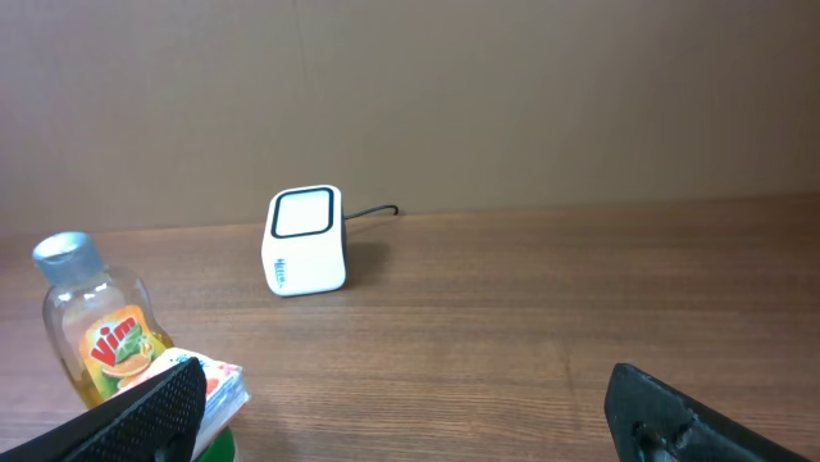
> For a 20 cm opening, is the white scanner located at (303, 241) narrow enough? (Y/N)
Y
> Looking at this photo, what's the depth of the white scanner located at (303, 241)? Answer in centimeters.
45.4 cm
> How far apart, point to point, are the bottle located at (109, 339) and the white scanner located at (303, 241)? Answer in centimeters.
20.7 cm
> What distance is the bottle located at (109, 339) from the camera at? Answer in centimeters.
27.7 cm
